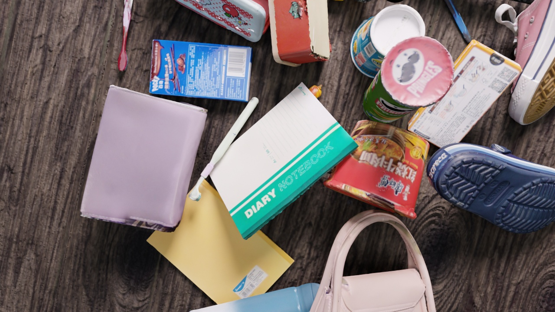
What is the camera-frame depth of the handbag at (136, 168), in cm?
61.1
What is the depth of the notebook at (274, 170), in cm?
59.3
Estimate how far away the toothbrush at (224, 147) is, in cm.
62.6
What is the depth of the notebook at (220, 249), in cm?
66.0
